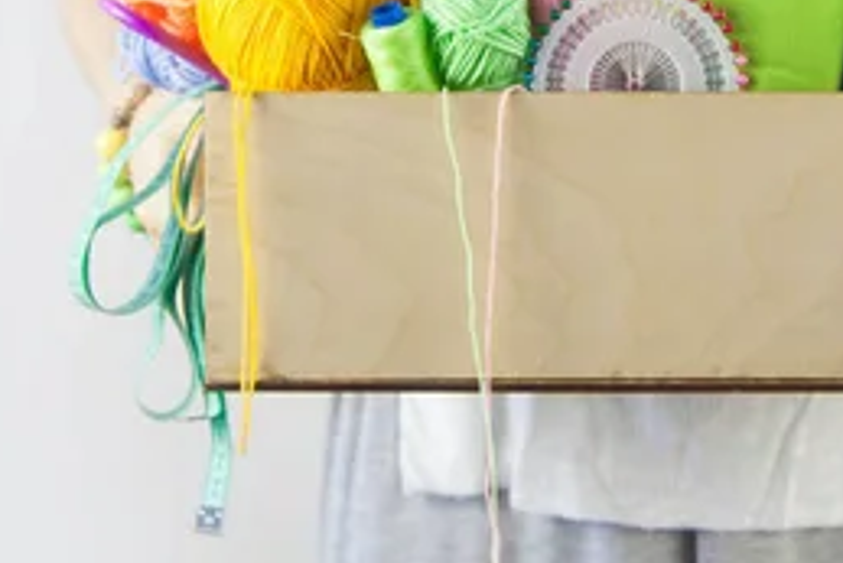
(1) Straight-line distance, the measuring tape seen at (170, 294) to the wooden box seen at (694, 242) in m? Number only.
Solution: 0.219
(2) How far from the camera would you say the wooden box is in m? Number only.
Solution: 1.150
